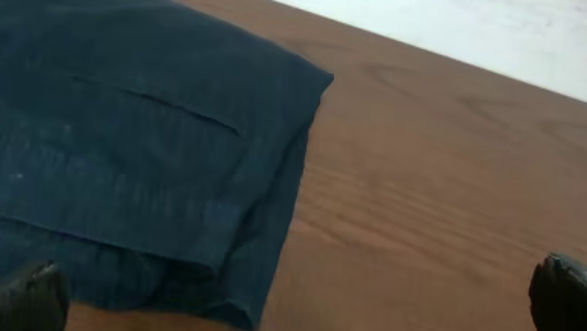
Is the gripper to the left of the garment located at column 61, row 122 in the image?
[A] No [B] Yes
Answer: [A]
Moving forward 10 in along where it's aimed, does the hand stay short of the garment?
[A] Yes [B] No
Answer: [B]
